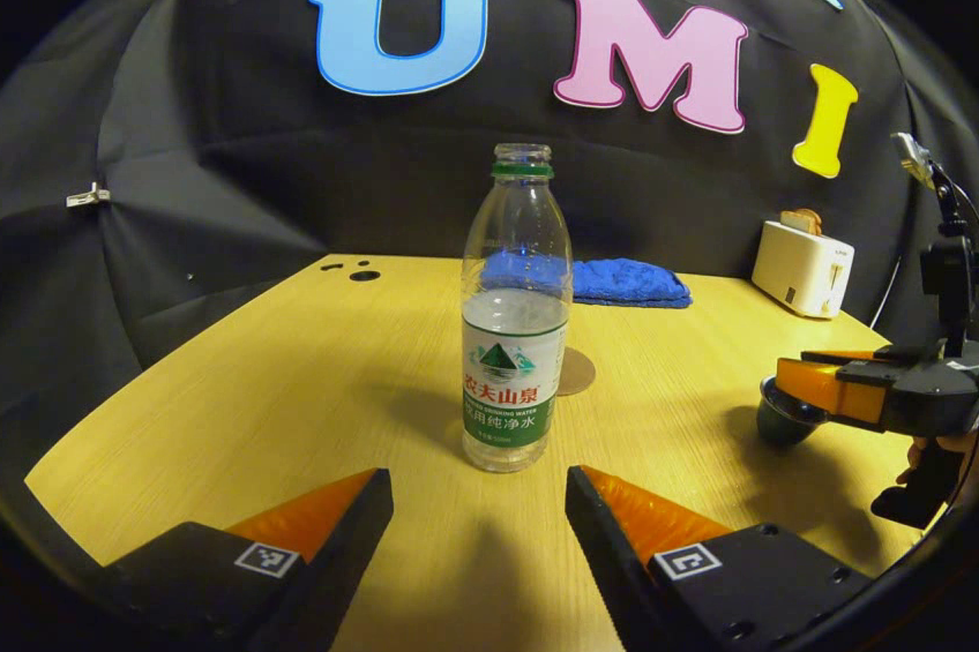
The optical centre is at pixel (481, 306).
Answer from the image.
Operator: Roughly where is the bottle relative to the camera, in metres? Use x right, y up, z backward for the axes and give x, y, z.
Robot: 0.016, 0.026, -0.174
